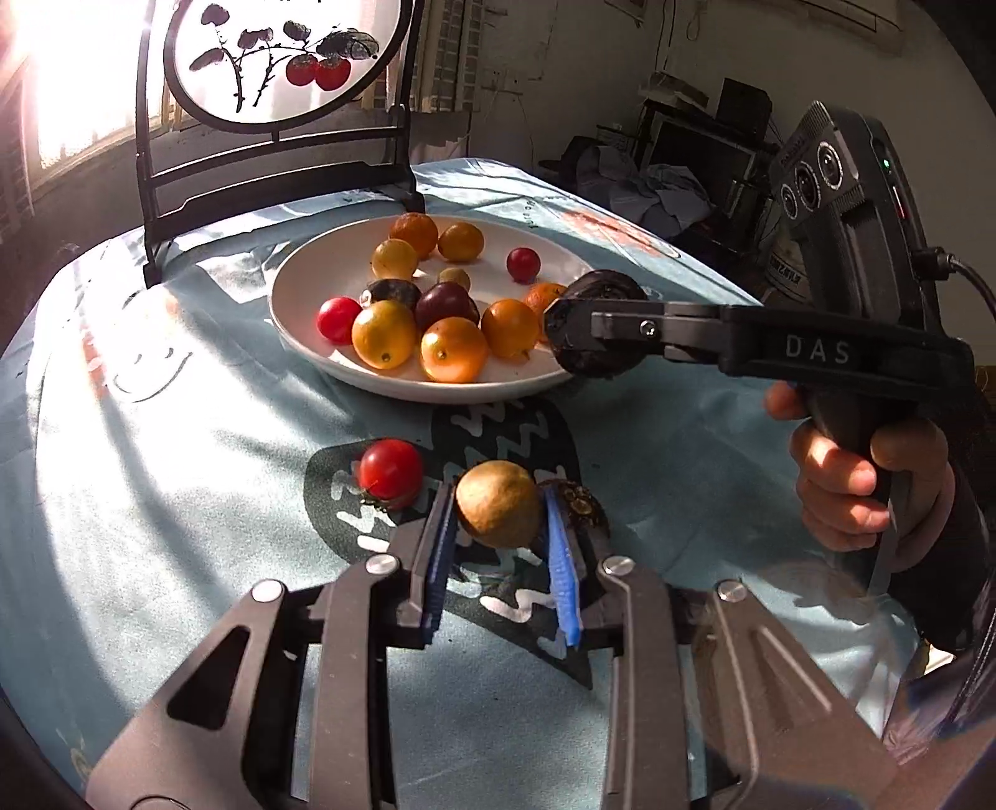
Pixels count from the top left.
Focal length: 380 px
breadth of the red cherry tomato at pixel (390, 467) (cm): 3
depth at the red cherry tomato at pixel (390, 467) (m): 0.16
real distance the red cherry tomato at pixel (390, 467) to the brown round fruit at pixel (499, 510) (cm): 7
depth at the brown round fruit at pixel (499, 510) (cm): 11
